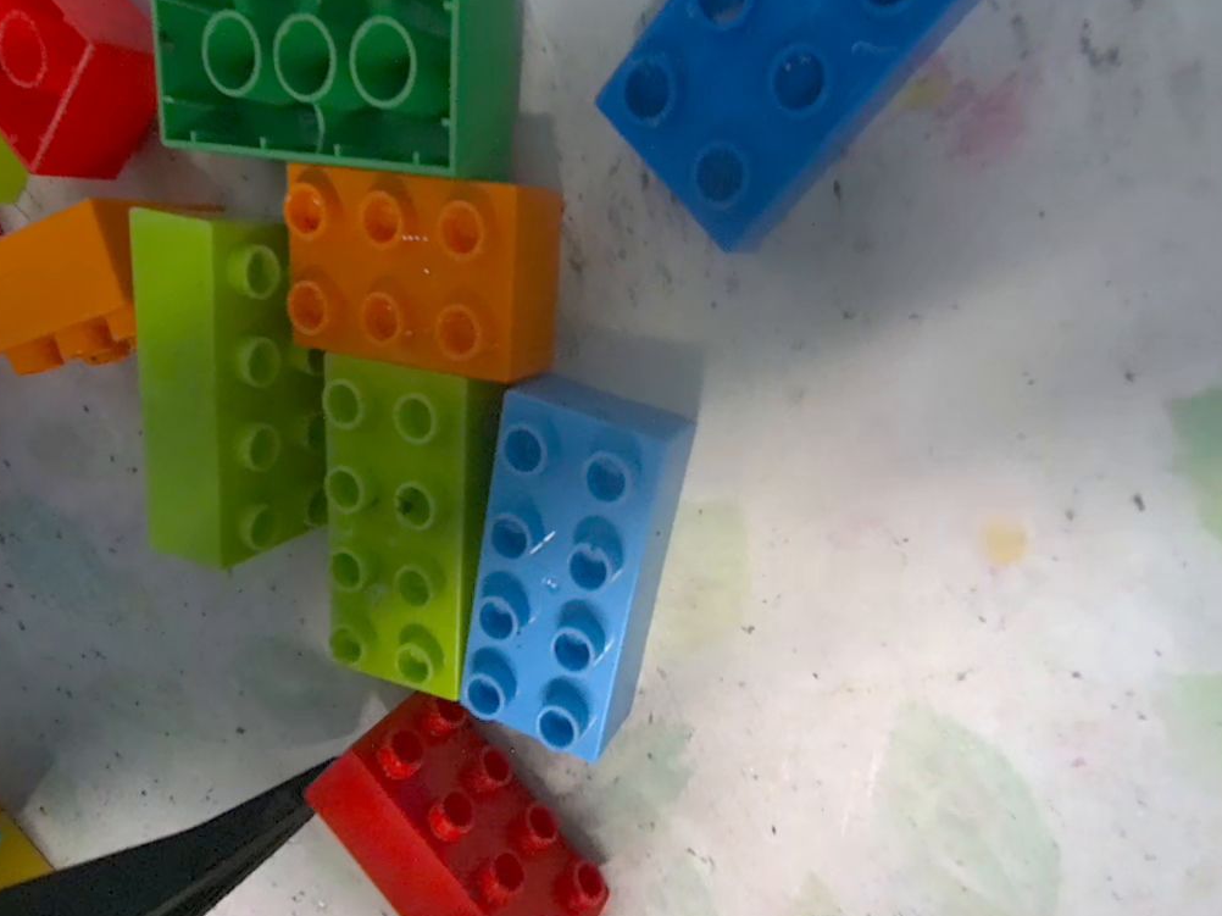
Which side of the orange brick at pixel (426, 265) do I nudge, left or right, so it ends up farther from the middle of the image?
Answer:
right
Would panning the wrist camera slightly left bring the orange brick at pixel (426, 265) nearer the image centre?
Answer:
yes
In a per-half count of items, which half's total, right or left, does the green brick at pixel (321, 56) add to?
Answer:
left
